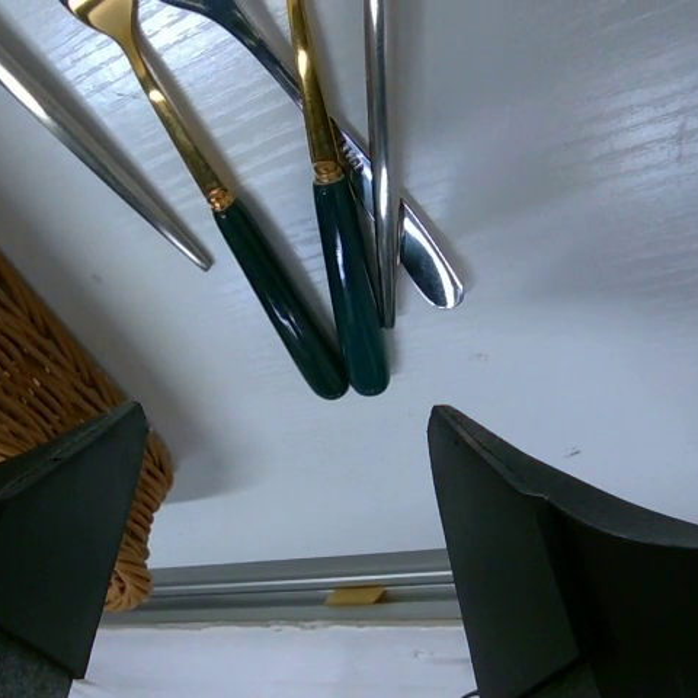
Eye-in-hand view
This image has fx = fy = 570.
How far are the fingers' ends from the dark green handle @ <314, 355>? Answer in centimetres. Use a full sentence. The distance separating the dark green handle @ <314, 355> from the fingertips is 5.6cm.
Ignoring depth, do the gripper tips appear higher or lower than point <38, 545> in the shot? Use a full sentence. In the shot, the gripper tips appear higher than point <38, 545>.
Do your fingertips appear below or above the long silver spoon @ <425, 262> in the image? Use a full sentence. The fingertips appear below the long silver spoon @ <425, 262> in the image.
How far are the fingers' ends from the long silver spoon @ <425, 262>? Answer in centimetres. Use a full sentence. The distance separating the long silver spoon @ <425, 262> from the fingertips is 6.6cm.
